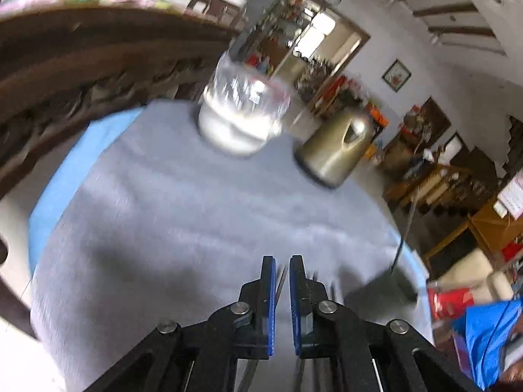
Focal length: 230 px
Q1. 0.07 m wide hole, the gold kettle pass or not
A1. no

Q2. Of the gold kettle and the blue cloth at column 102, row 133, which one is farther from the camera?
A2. the gold kettle

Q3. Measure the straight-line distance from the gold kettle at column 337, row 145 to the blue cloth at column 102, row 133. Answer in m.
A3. 0.498 m

